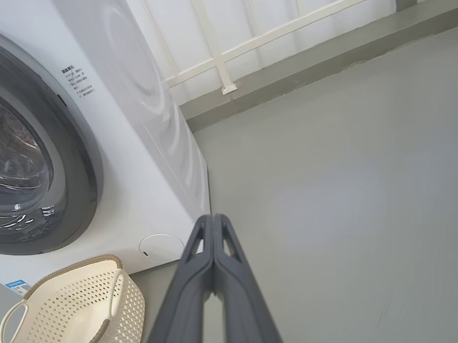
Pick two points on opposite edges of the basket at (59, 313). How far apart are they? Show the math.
Real size: about 31.6 cm
Opposite edges: (6, 313), (144, 313)
Size in pixels = 144 - 6 = 138 px
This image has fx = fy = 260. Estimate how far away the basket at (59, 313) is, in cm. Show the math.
Depth = focal length * real size / size in pixels = 260 * 31.6 / 138 = 59.5 cm
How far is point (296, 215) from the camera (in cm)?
63.4
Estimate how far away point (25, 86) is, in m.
0.353
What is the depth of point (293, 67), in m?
1.202
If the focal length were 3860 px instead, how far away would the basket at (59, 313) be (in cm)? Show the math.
Depth = focal length * real size / size in pixels = 3860 * 31.6 / 138 = 883.9 cm
